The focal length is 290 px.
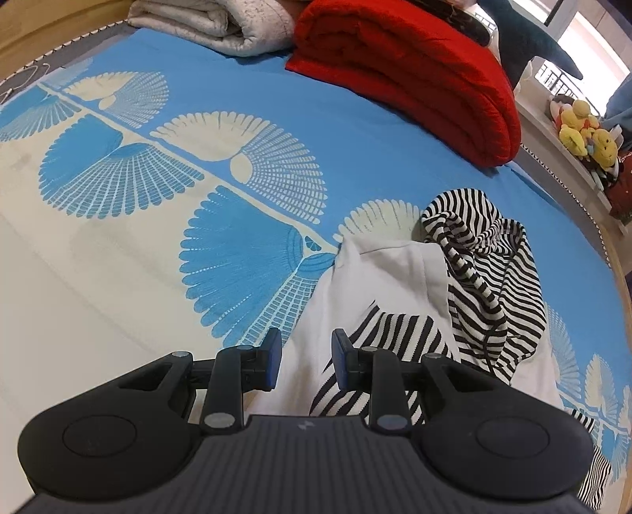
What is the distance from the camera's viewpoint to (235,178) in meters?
0.355

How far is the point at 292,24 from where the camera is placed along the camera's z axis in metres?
0.510

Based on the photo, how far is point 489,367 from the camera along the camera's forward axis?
297mm

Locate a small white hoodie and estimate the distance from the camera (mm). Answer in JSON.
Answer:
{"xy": [379, 276], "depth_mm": 337}

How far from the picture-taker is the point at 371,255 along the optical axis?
1.109 feet

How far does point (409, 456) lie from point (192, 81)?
2.007 feet

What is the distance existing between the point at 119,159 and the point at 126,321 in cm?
22.8

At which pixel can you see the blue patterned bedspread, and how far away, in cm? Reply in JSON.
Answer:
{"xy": [245, 253], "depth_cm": 30.5}

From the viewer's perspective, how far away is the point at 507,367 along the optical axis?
1.081 feet

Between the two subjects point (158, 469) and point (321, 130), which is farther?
point (321, 130)

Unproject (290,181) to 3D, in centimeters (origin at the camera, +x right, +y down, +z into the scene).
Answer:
(-2.6, -11.0, 37.8)

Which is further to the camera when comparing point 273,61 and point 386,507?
point 273,61

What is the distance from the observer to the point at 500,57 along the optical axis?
0.526 meters

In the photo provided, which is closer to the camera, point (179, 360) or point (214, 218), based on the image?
point (179, 360)

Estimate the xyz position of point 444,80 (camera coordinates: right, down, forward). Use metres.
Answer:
(0.277, -0.379, 0.469)

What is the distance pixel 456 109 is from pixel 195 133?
53.0cm

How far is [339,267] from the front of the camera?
1.045 ft

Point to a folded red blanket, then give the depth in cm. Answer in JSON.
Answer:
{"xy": [410, 74], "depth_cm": 50.0}

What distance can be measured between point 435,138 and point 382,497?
0.716 metres

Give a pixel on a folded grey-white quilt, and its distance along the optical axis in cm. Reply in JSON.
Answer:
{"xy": [221, 24], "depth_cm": 48.5}

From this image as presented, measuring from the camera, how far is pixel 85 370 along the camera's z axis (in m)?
0.194
